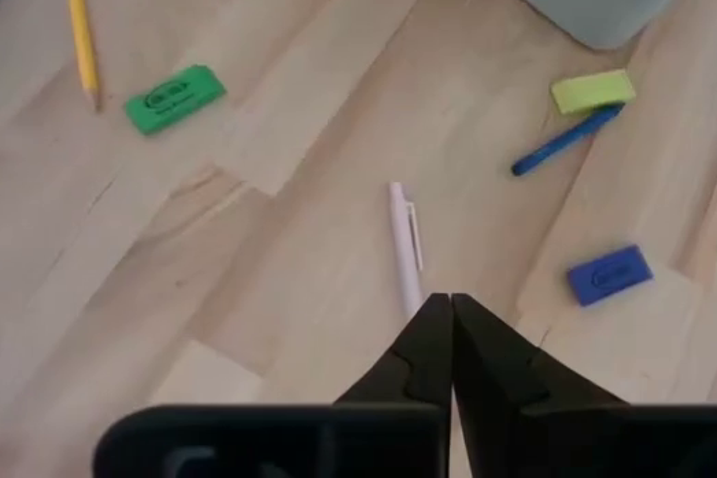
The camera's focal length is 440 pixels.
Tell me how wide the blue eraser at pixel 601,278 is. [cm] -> around 2.1 cm
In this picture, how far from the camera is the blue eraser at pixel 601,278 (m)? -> around 0.240 m
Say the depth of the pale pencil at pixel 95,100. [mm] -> around 239 mm
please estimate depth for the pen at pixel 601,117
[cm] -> around 26.8 cm
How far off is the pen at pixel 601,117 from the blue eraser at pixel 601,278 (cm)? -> around 10.0 cm
